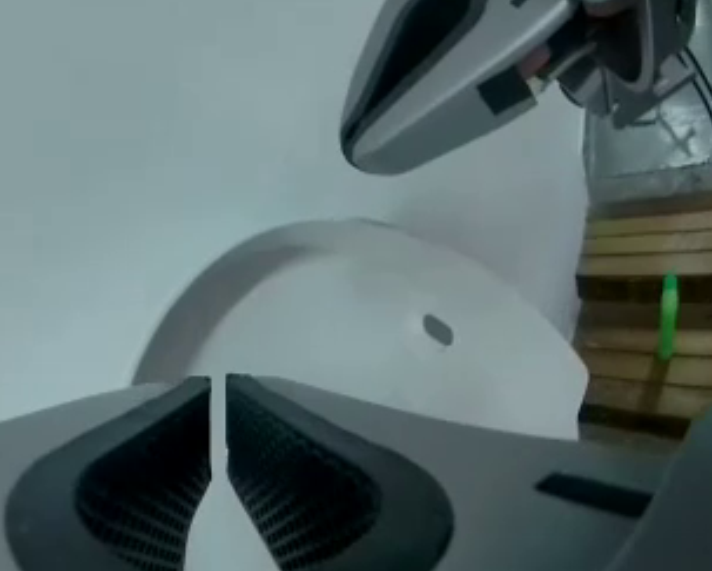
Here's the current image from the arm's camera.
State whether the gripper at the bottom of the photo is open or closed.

Nearly closed, with a narrow gap

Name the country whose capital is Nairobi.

Nairobi is the capital of Kenya.

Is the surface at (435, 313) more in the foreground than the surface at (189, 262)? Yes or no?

No

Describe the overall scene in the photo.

A gripper's dark, textured fingertips are at the bottom of the view, above a round, pale, shallow dish-like object on a white surface. Another grey and black gripper-like device reaches in from the top right. Wooden slats and a bright green object are visible along the right side.

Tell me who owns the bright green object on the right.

Can't tell from the photo

